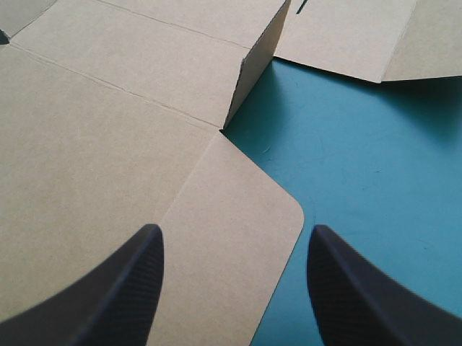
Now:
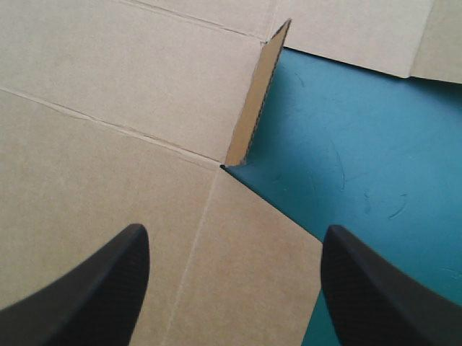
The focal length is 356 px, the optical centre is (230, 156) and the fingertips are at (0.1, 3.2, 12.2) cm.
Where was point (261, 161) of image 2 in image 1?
[255, 136]
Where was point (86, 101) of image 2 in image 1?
[123, 78]
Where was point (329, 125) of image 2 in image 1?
[316, 115]
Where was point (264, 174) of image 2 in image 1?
[255, 146]
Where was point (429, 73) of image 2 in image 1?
[396, 75]
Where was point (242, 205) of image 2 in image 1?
[231, 162]
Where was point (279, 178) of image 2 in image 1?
[267, 150]
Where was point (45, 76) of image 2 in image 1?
[96, 61]
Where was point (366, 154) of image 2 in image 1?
[345, 137]
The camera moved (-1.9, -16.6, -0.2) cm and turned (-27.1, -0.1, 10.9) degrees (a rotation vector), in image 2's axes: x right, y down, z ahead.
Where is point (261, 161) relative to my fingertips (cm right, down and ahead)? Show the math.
Match in image 1: (255, 136)
Lens distortion: small
Corrected for the turn = (255, 136) rotated by (27.1, 0.1, -10.9) degrees = (237, -57)
Parallax in y = -57 - 161 = -218 px
Pixels from centre = -57 - 156 = -213 px
Depth = (focal length · move down - pixels from centre · move ahead) / parallax = (356 · (-16.6) - (-213) · (-0.2)) / (-218) = (-5909.6 - 42.6) / (-218) = -5952.2 / (-218) = 27.3 cm
Right of the camera = (x - centre x) · depth / focal length = (261 - 230) · 27.3 / 356 = 2.4 cm
Down from the camera = (y - centre y) · depth / focal length = (161 - 156) · 27.3 / 356 = 0.4 cm
Offset = (right, down, depth) - fingertips = (2.4, 0.4, 27.3) - (0.1, 3.2, 12.2) = (2.3, -2.8, 15.1) cm
Would the fingertips close on that exact spot? no
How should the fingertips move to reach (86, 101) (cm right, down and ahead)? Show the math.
Match in image 1: (123, 78)
Lens distortion: small
Corrected for the turn = (123, 78) rotated by (27.1, 0.1, -10.9) degrees = (63, -105)
Parallax in y = -105 - 101 = -206 px
Pixels from centre = -105 - 156 = -261 px
Depth = (focal length · move down - pixels from centre · move ahead) / parallax = (356 · (-16.6) - (-261) · (-0.2)) / (-206) = (-5909.6 - 52.2) / (-206) = -5961.8 / (-206) = 28.9 cm
Right of the camera ≈ -11.5 cm
Down from the camera ≈ -4.4 cm
Offset = (right, down, depth) - fingertips = (-11.5, -4.4, 28.9) - (0.1, 3.2, 12.2) = (-11.6, -7.6, 16.7) cm
Would the fingertips close on that exact spot? no
